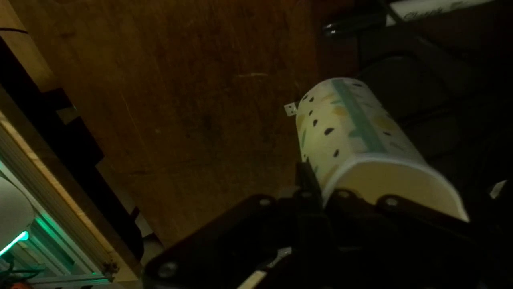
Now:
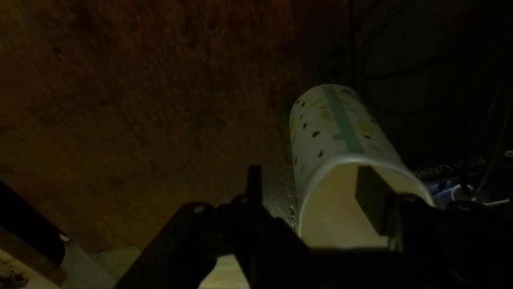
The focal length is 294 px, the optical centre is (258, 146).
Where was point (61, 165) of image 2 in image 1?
[171, 197]
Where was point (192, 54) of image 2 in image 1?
[263, 145]
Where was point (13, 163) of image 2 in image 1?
[144, 191]
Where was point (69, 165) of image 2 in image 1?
[176, 197]
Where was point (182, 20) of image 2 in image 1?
[261, 128]
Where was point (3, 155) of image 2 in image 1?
[140, 186]
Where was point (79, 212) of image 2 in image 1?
[173, 227]
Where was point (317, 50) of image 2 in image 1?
hidden
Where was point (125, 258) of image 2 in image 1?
hidden
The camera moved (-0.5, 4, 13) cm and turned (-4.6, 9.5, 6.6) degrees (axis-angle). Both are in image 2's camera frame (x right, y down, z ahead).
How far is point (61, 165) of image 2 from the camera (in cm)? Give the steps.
Match in image 1: (171, 197)
Lens distortion: small
Corrected for the turn = (171, 197) rotated by (4.6, -9.5, -6.6) degrees = (122, 188)
Parallax in x = 122 − 61 = 61 px
Pixels from centre = 122 − 258 = -136 px
Depth = (focal length × move right − pixels from centre × move ahead) ÷ parallax = (294 × (-0.5) − (-136) × 13) ÷ 61 = (-147 − (-1768)) ÷ 61 = 1621 ÷ 61 = 26.6 cm
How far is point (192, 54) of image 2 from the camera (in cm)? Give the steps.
Match in image 1: (263, 145)
Lens distortion: small
Corrected for the turn = (263, 145) rotated by (4.6, -9.5, -6.6) degrees = (212, 123)
Parallax in y = 123 − 54 = 69 px
Pixels from centre = 123 − 146 = -23 px
Depth = (focal length × move down − pixels from centre × move ahead) ÷ parallax = (294 × 4 − (-23) × 13) ÷ 69 = (1176 − (-299)) ÷ 69 = 1475 ÷ 69 = 21.4 cm
